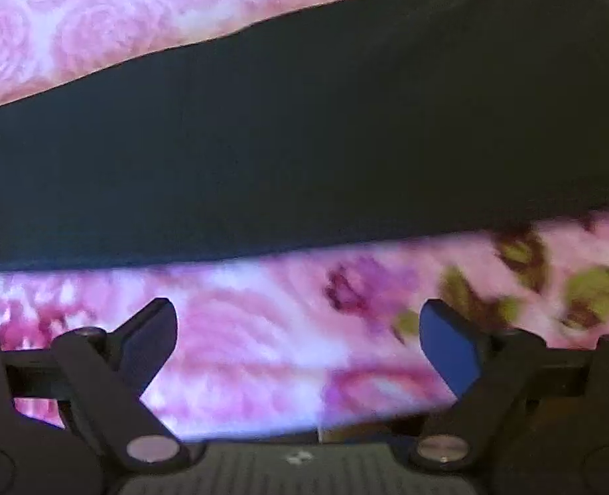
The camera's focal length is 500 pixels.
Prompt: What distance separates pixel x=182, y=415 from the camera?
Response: about 32 centimetres

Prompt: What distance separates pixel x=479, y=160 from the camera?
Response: about 33 centimetres

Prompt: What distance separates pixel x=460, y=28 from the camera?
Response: about 35 centimetres

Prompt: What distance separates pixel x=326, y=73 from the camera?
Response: about 35 centimetres

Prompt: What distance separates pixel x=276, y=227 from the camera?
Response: about 33 centimetres

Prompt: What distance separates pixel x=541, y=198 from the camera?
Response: about 33 centimetres

